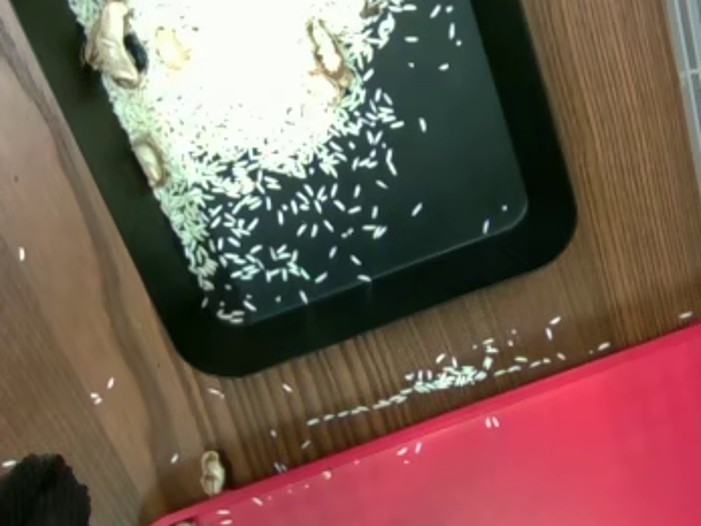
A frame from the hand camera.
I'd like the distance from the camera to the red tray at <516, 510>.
Maybe 37.2 centimetres.
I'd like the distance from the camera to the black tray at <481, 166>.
Maybe 31.9 centimetres.
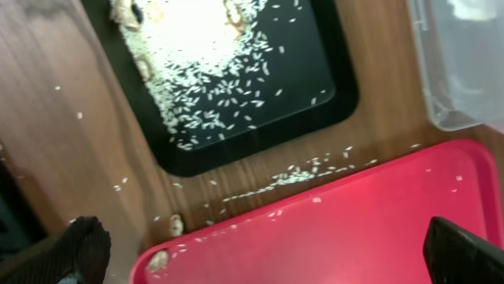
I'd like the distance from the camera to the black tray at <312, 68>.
Maybe 31.8 centimetres.
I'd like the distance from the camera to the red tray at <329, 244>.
Maybe 37.2 centimetres.
